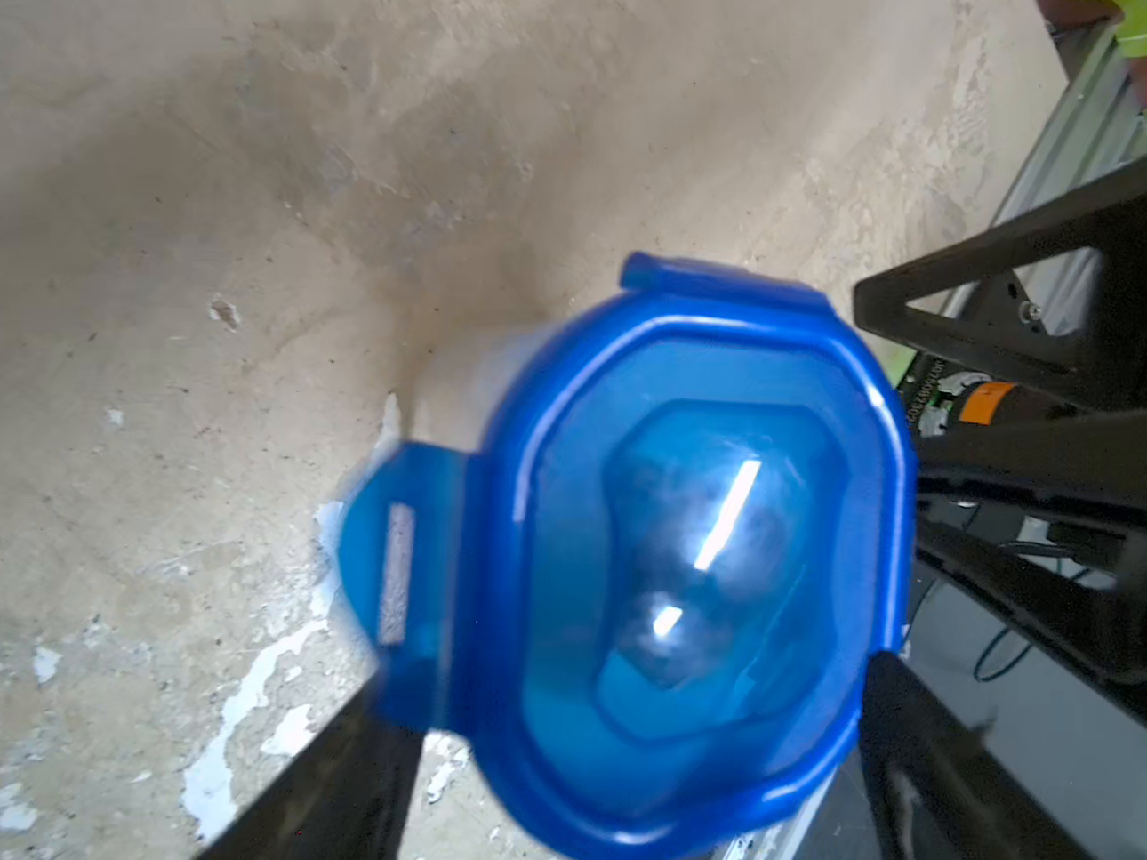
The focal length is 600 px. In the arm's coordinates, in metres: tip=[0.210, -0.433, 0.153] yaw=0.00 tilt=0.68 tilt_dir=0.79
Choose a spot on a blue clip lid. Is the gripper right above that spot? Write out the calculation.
Blue clip lid: pixel (683, 562)
Where the gripper would land: (643, 688)
Error right in the image ≈ 0.003 m
Error up in the image ≈ 0.021 m
Image right, in the arm's axes = (cos(yaw), sin(yaw)) = (cos(0.00), sin(0.00)) = (1.000, 0.000)
Image up, in the arm's axes = (-sin(yaw), cos(yaw)) = (0.000, 1.000)
Move = error right · image right + error up · image up = 0.003 · (1.000, 0.000) + 0.021 · (0.000, 1.000) = (0.003, 0.021) m
New position = tip + move = (0.210, -0.433) + (0.003, 0.021) = (0.213, -0.412) m
Length of the move = √(0.003² + 0.021²) = 0.021 m
Lined up (within 0.02 m)? 0.021 ≥ 0.02, so no
